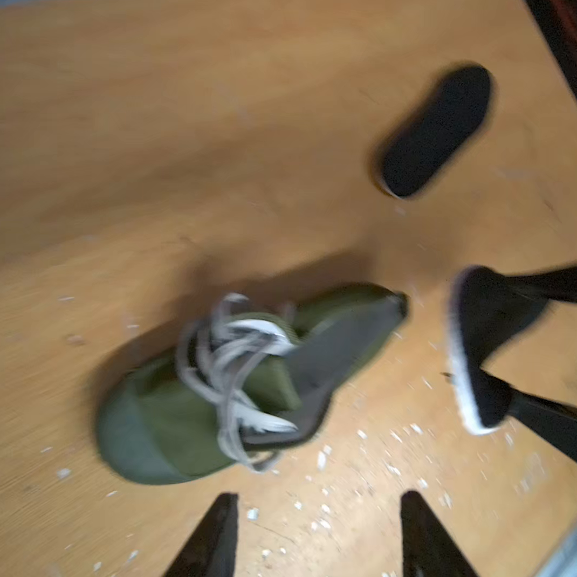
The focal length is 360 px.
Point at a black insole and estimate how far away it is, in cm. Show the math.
Location: (447, 119)
Edges: (415, 112), (457, 149)
Apparent size = sqrt((457 - 415)^2 + (149 - 112)^2) = 56 px
True size: about 6.6 cm
Distance = focal length * true size / apparent size = 360 * 6.6 / 56 = 42.4 cm
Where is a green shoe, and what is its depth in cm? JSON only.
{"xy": [218, 403], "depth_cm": 24.5}
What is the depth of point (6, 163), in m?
0.295
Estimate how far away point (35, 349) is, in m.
0.282
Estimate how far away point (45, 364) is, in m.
0.283
